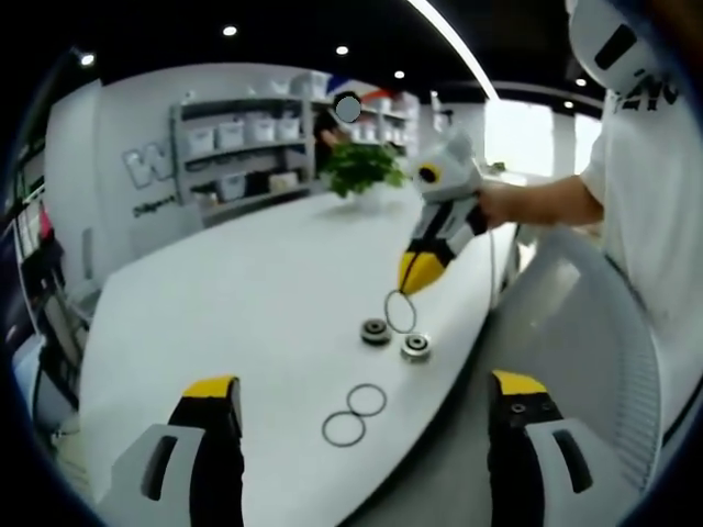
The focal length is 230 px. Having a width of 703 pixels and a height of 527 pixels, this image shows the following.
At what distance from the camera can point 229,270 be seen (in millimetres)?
549

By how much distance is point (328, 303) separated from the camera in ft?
1.343

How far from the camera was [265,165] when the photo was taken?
256.1cm

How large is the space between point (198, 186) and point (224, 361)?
2.586 meters

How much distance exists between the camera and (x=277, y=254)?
2.059 ft

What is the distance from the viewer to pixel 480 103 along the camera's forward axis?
3.674 metres

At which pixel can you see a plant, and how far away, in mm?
(361,167), 853 mm

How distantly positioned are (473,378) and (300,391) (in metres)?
0.220

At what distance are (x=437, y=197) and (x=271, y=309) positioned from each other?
32.8 cm

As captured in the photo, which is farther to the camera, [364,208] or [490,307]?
[364,208]

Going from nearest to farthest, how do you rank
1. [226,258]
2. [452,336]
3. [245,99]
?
1. [452,336]
2. [226,258]
3. [245,99]

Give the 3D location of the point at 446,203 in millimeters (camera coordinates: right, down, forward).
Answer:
(106, -82, 265)

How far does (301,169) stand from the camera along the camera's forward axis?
9.515 feet

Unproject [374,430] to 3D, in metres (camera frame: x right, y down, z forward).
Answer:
(0.014, 0.166, 0.201)

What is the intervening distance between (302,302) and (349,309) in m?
0.090

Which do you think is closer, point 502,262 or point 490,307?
point 490,307

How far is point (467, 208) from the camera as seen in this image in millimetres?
234

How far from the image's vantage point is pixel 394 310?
1.258 ft
